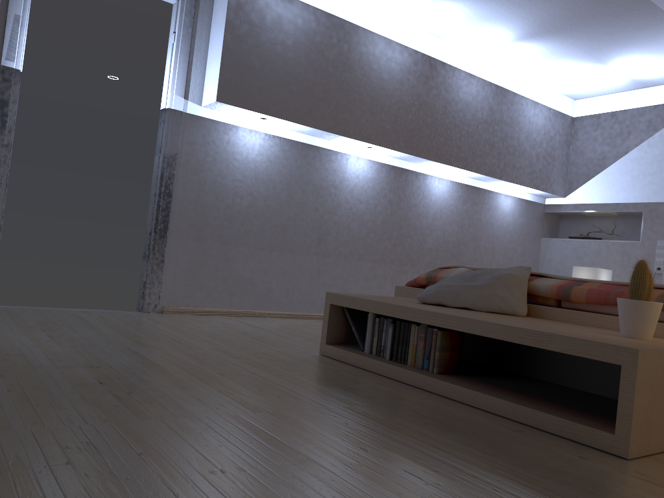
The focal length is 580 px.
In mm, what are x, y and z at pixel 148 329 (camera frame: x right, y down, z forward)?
(-952, 415, 2978)

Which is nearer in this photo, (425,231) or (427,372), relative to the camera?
(427,372)

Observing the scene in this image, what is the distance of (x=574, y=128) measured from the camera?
19.3 ft

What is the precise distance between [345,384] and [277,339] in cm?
104

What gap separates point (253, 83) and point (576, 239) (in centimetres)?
368

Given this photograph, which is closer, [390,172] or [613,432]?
[613,432]

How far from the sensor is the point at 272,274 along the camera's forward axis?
416cm

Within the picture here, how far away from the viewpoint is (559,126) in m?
5.77

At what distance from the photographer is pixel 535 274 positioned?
287 cm

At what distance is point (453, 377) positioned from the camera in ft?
7.38

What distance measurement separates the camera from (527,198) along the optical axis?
587cm

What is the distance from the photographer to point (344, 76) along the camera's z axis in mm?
4185

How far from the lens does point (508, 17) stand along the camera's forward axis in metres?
4.23

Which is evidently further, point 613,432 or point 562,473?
point 613,432

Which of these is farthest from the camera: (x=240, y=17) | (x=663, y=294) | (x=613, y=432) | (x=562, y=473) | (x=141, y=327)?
(x=240, y=17)

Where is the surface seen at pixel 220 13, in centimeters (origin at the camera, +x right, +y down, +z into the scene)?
(-71, -152, 370)

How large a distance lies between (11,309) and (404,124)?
119 inches

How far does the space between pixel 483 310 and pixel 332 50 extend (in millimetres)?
2398

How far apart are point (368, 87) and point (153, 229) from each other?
74.8 inches

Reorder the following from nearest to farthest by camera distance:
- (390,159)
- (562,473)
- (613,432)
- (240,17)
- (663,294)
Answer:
(562,473) < (613,432) < (663,294) < (240,17) < (390,159)

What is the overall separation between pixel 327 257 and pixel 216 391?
267 centimetres

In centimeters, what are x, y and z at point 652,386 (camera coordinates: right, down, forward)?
(91, 39, 164)

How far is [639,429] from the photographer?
5.26ft
